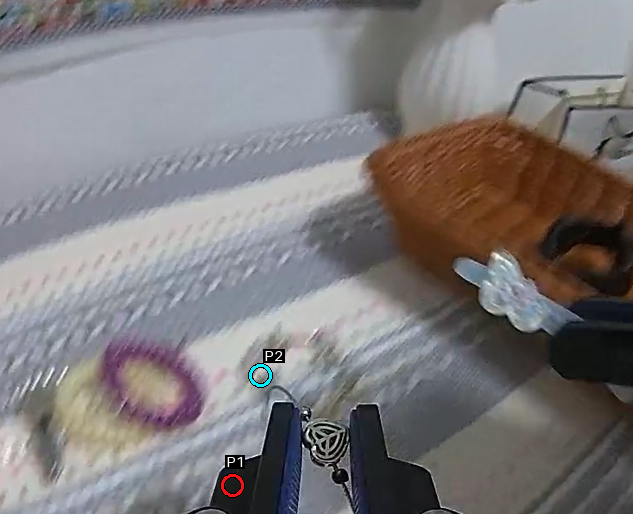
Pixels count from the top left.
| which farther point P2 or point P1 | point P2 |
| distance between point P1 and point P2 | 7.2 inches |
